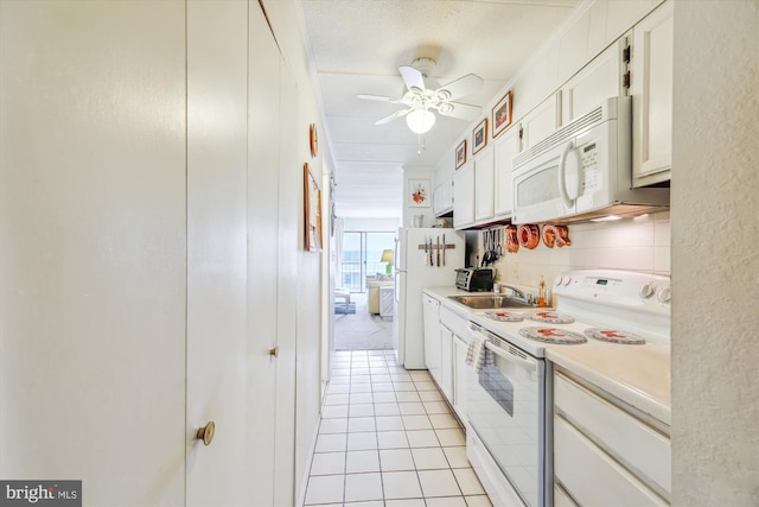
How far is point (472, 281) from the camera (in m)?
2.980
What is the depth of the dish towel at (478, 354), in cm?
171.5
